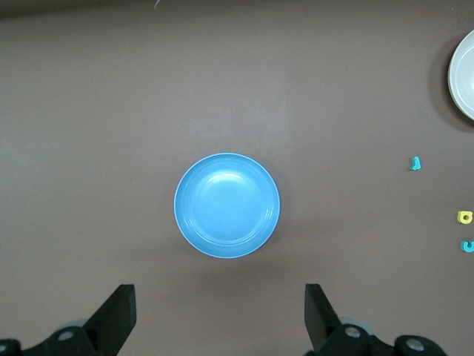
Determine how far the end effector tips are from the blue plate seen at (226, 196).
391 mm.
